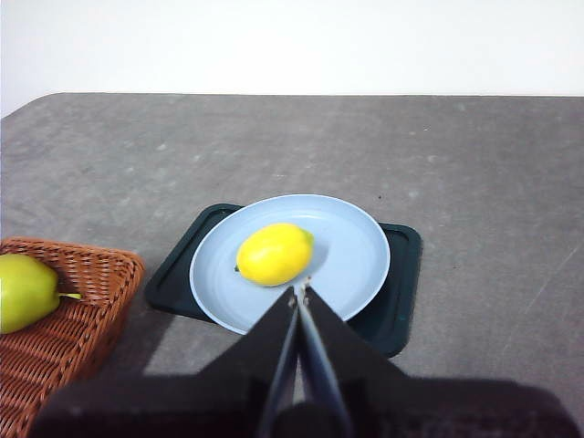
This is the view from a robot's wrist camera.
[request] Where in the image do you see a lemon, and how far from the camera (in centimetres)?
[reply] (272, 253), 38.0 cm
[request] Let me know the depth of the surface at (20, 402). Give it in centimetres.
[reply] about 34.0 cm
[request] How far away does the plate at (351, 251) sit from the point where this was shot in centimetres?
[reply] about 43.1 cm
